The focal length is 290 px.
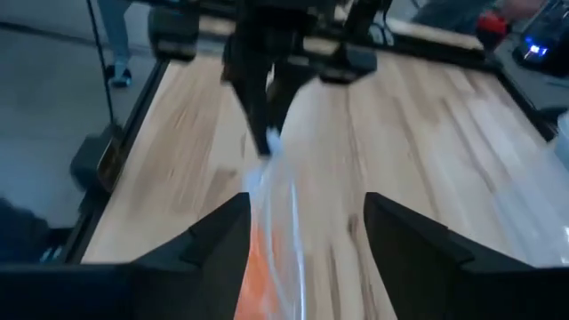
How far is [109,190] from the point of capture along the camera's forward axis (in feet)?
1.00

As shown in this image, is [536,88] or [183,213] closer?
[183,213]

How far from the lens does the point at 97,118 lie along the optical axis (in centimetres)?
131.3

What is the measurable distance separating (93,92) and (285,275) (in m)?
1.51

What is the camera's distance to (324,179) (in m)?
0.39

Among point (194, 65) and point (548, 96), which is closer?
point (194, 65)

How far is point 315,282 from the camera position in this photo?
0.993 feet

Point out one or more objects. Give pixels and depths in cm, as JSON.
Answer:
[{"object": "orange shows", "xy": [258, 266], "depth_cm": 30.1}]

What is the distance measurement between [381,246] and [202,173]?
0.979 feet

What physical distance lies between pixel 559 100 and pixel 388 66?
2888 millimetres

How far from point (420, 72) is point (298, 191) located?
0.45m

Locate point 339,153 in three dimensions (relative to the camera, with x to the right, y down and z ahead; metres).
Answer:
(0.083, -0.007, 0.429)

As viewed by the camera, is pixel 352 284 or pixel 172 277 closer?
pixel 172 277

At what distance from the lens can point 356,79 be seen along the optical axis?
267 millimetres

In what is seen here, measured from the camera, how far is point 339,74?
0.852 ft

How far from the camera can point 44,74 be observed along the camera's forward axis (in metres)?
1.42

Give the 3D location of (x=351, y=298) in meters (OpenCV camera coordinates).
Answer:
(0.071, 0.146, 0.299)

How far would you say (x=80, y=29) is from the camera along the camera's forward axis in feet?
5.50
